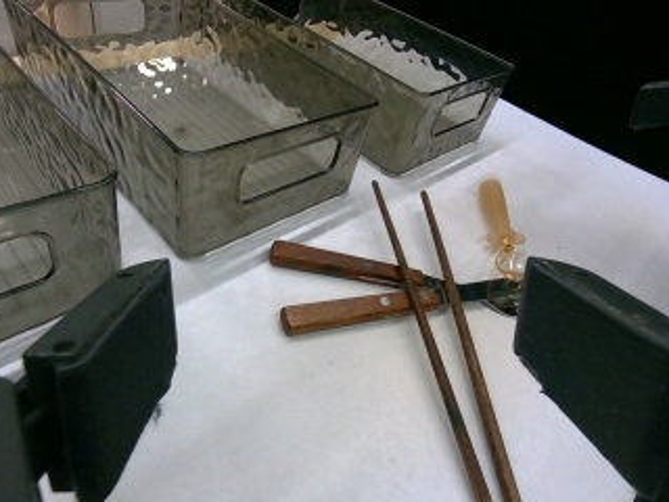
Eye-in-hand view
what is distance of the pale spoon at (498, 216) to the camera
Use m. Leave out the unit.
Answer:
0.362
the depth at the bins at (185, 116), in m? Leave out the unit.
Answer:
0.385
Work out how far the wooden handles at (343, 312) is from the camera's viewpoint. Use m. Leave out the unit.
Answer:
0.257
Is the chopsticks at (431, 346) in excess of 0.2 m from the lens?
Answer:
Yes.
